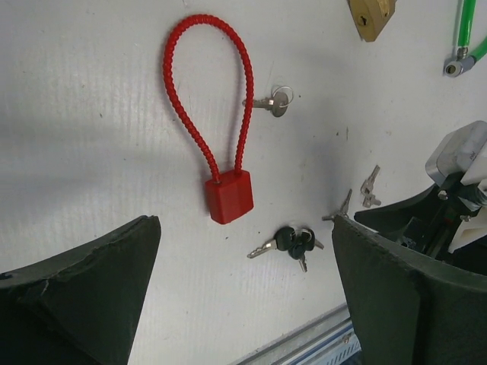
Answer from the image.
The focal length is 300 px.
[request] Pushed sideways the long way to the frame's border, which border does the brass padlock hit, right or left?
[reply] left
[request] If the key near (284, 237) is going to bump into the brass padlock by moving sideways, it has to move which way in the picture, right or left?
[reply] right
